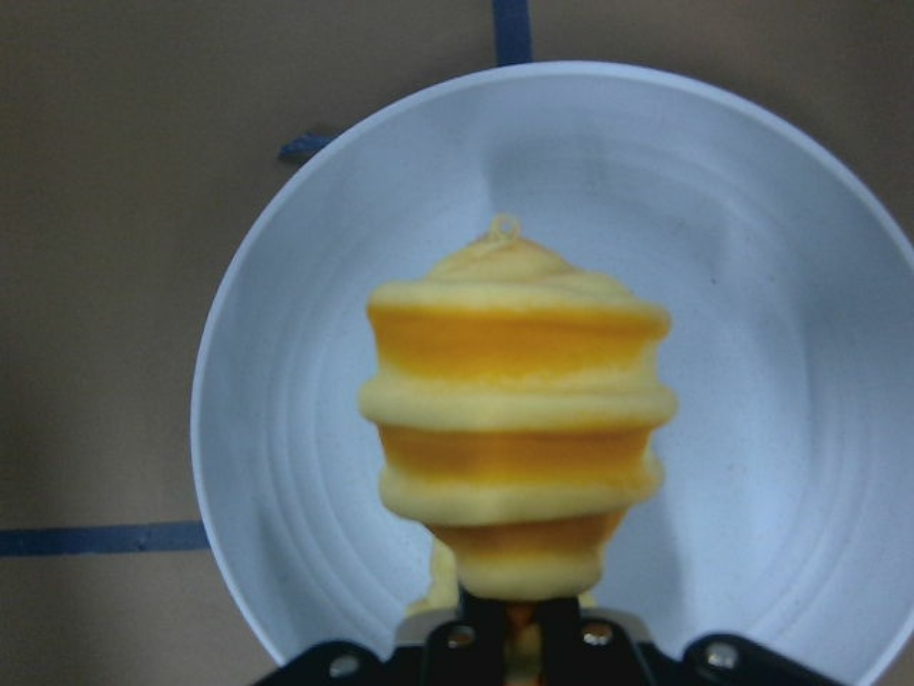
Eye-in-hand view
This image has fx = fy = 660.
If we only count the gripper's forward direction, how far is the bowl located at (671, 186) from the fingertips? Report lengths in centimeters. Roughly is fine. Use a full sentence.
The along-axis distance from the fingertips to the bowl works out to 3 centimeters.
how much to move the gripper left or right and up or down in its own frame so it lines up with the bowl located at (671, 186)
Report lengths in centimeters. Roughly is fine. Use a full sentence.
Aligning the claw with the bowl located at (671, 186) in gripper coordinates takes 4 centimeters to the right and 10 centimeters up.
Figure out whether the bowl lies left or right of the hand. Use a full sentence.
From the hand's current position, the bowl is to the right.
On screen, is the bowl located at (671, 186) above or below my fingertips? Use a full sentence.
The bowl located at (671, 186) appears above the fingertips in the frame.
